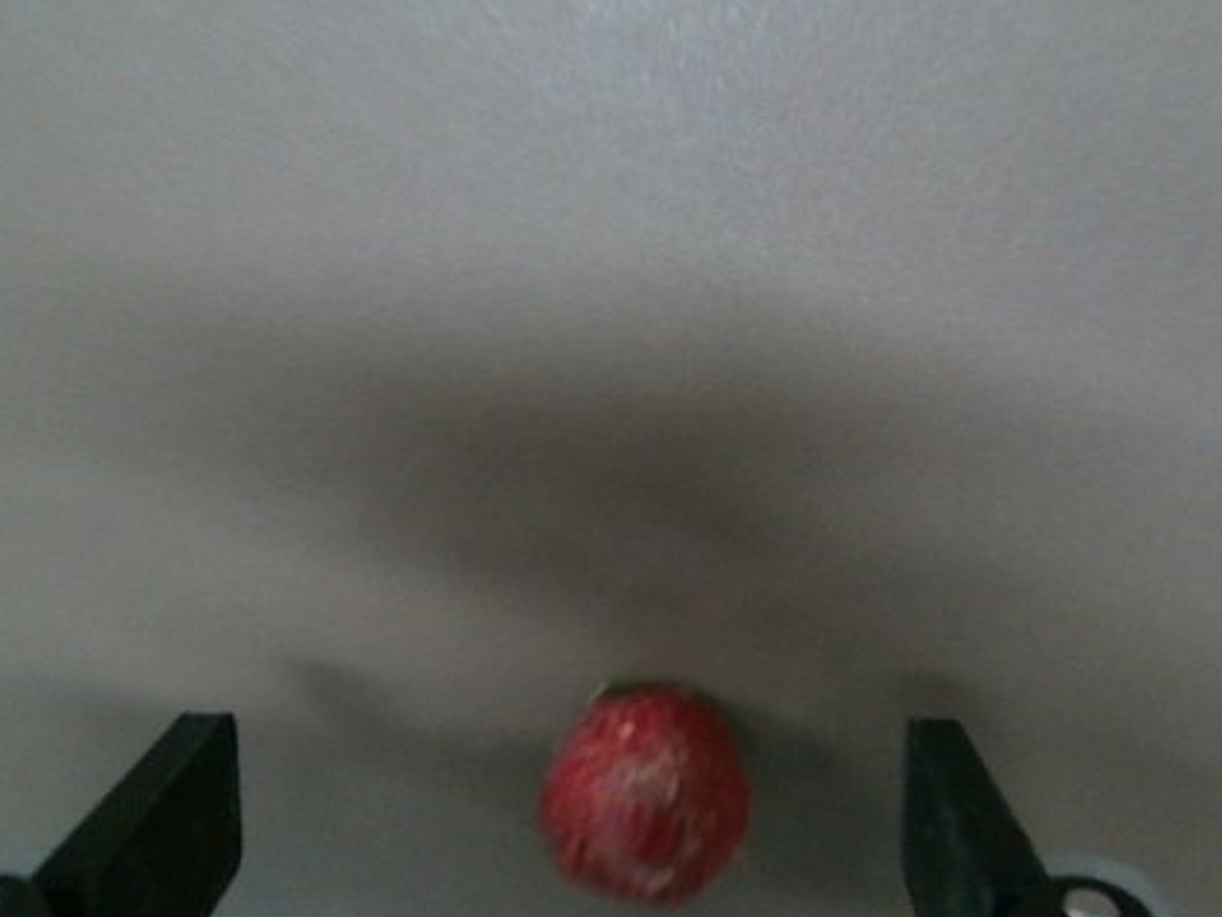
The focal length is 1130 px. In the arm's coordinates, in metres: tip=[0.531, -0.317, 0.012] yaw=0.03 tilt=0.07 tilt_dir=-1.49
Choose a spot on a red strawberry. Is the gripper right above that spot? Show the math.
Red strawberry: at (645, 799)
Where the gripper would land: (575, 729)
Offset right in the picture ≈ 0.011 m
Offset up in the picture ≈ -0.007 m
Picture right, in the arm's axes = (cos(yaw), sin(yaw)) = (cos(0.03), sin(0.03)) = (1.000, 0.030)
Picture up, in the arm's axes = (-sin(yaw), cos(yaw)) = (-0.030, 1.000)
Move = offset right · picture right + offset up · picture up = 0.011 · (1.000, 0.030) + (-0.007) · (-0.030, 1.000) = (0.011, -0.007) m
Goal = tip + move = (0.531, -0.317) + (0.011, -0.007) = (0.542, -0.324) m
Length of the move = √(0.011² + (-0.007)²) = 0.013 m
Lined up (within 0.02 m)? 0.013 < 0.02, so yes
